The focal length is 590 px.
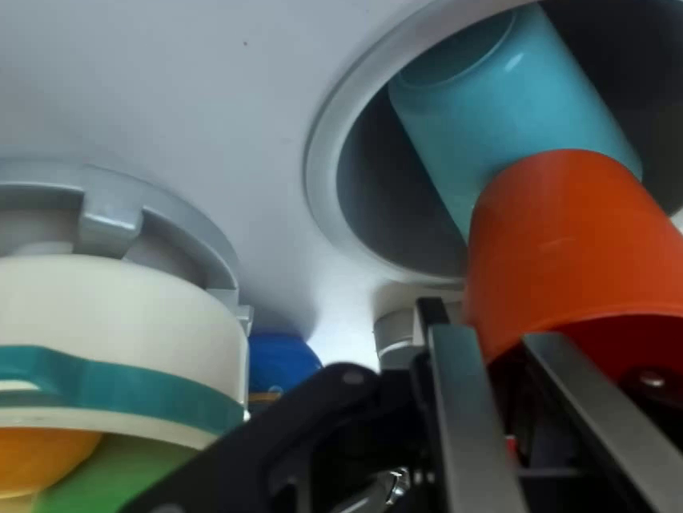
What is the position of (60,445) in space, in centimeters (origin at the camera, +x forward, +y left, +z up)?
(18.7, 8.8, -5.9)

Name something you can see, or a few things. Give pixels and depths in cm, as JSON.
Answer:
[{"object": "light-blue cup", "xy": [512, 108], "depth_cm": 18.5}, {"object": "orange cup", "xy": [576, 245], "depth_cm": 14.8}, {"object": "round sink", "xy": [323, 166], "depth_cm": 20.2}]

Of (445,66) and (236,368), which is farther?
(236,368)

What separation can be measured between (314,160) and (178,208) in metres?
0.053

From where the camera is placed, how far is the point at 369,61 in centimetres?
16.7

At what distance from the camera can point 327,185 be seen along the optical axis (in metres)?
0.211

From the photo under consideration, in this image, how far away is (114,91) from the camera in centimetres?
17.3

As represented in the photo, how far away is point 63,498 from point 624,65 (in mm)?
238

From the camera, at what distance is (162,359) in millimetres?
182

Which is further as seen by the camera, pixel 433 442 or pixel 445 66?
pixel 445 66

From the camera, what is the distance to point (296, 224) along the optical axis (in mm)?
232

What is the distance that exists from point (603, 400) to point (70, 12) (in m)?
0.154

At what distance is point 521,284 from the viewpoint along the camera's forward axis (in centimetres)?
14.9

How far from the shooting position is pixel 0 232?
202mm

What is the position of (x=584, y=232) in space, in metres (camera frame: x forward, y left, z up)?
(0.151, -0.063, 0.006)

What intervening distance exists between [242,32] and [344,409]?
10.6 cm

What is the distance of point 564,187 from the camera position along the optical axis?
0.554ft

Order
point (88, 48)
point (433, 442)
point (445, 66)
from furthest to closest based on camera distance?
1. point (445, 66)
2. point (88, 48)
3. point (433, 442)
